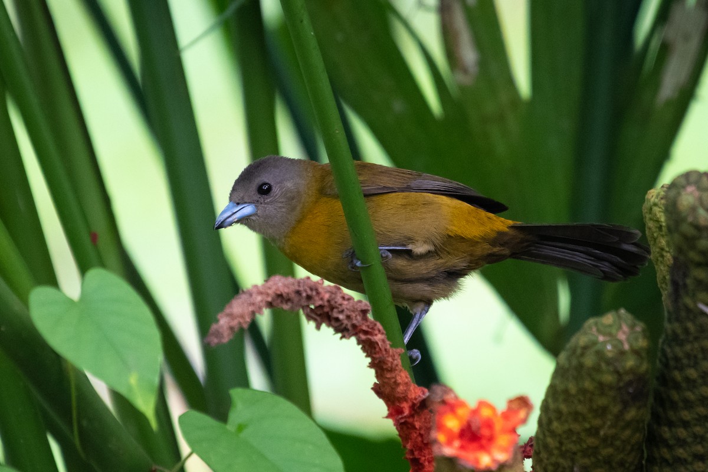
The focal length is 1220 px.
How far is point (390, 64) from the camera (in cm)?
45.3
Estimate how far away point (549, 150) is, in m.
0.462
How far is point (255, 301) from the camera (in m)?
0.269
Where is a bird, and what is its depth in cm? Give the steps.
Position in the image: (412, 230)
Opposite edges: (228, 205), (645, 262)
Size in pixels = √((645 − 228)² + (262 − 205)²) = 421 px
True size ≈ 16.0 cm
Depth = focal length × true size / size in pixels = 1220 × 16.0 / 421 = 46.4 cm
